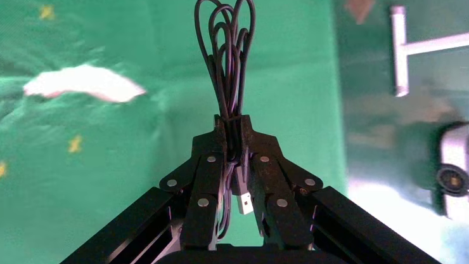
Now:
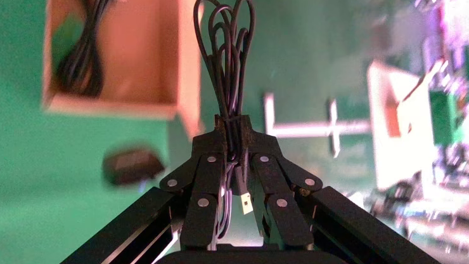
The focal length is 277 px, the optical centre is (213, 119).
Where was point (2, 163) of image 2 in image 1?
[174, 35]
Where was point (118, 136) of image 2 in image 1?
[280, 11]
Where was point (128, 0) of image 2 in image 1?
out of view
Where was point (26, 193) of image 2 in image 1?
[200, 70]
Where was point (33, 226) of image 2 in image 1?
[210, 105]
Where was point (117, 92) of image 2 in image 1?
out of view
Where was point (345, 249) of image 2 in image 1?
on the gripper
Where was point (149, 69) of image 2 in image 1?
out of view
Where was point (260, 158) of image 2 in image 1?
on the gripper
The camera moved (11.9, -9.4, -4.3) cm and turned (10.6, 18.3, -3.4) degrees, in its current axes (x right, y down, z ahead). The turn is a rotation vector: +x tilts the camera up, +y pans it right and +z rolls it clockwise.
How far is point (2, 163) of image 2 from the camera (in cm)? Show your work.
In image 1: (174, 35)
Lens distortion: small
Without the rotation = (174, 35) rotated by (-10.6, -18.3, 3.4) degrees = (84, 78)
Disparity in y = 78 − 163 = -85 px
Pixels from centre = 78 − 119 = -41 px
Depth = (focal length × move down − pixels from centre × move ahead) ÷ disparity = (277 × (-9.4) − (-41) × (-4.3)) ÷ (-85) = (-2603.8 − 176.3) ÷ (-85) = -2780.1 ÷ (-85) = 32.7 cm
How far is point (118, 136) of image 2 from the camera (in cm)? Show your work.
In image 1: (280, 11)
Lens distortion: small
Without the rotation = (280, 11) rotated by (-10.6, -18.3, 3.4) degrees = (193, 70)
Disparity in x = 193 − 118 = 75 px
Pixels from centre = 193 − 213 = -20 px
Depth = (focal length × move right − pixels from centre × move ahead) ÷ disparity = (277 × 11.9 − (-20) × (-4.3)) ÷ 75 = (3296.3 − 86) ÷ 75 = 3210.3 ÷ 75 = 42.8 cm
